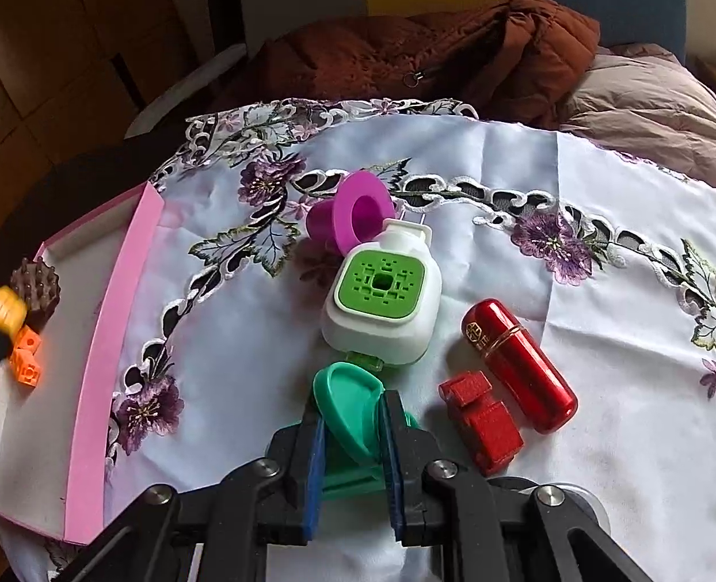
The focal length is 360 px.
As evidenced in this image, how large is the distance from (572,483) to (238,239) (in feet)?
0.874

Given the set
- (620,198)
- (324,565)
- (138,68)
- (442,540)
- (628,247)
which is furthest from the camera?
(138,68)

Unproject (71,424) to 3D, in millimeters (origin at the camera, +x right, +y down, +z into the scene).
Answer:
(-207, 94, 180)

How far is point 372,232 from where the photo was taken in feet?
0.685

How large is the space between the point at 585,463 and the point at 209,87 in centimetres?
102.3

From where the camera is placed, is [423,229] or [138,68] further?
[138,68]

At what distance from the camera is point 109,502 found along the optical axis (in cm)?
14.6

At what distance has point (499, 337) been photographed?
0.512 feet

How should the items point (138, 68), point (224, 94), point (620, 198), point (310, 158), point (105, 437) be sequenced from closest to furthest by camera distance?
point (105, 437) → point (620, 198) → point (310, 158) → point (224, 94) → point (138, 68)

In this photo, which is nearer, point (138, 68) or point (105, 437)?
point (105, 437)

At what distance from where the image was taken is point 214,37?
873mm

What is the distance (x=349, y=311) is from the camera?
0.501 feet

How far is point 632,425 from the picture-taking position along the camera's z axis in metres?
0.136

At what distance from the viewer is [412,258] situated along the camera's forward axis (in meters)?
0.166

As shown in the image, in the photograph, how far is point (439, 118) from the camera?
31.0 centimetres

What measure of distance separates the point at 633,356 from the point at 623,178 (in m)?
0.174

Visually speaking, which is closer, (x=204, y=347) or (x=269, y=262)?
(x=204, y=347)

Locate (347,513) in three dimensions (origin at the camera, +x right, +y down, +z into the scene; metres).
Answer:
(-0.004, 0.101, 0.139)

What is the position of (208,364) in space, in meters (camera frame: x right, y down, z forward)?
(-0.088, 0.042, 0.192)

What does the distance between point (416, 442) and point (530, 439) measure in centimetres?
9.2

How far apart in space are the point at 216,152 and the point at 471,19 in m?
0.483

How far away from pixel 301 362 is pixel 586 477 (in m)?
0.163

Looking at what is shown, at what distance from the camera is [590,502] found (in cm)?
12.1
